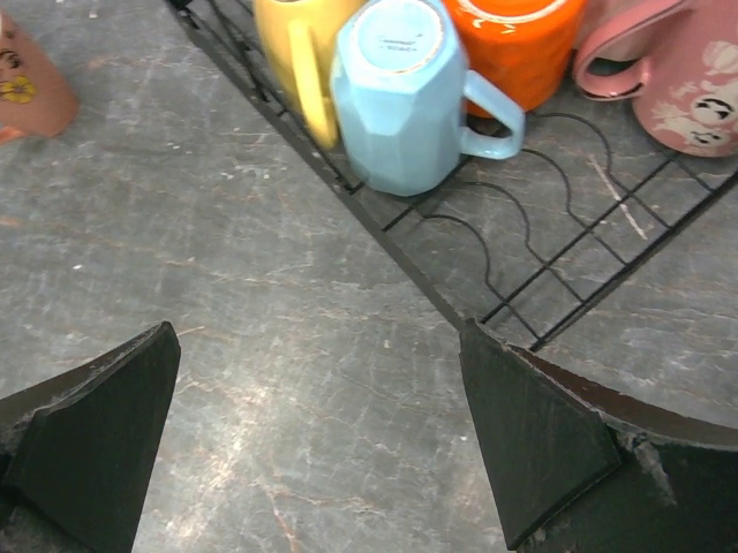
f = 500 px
Q: Suppose the camera were aimed squarely at the pink mug located at (721, 83). Which way, right or left, should it pan to center the light blue cup located at (405, 81)?
A: left
Q: If you covered the half of the photo that doesn't show the pink mug located at (721, 83), which half would stay visible, left or right?
A: right
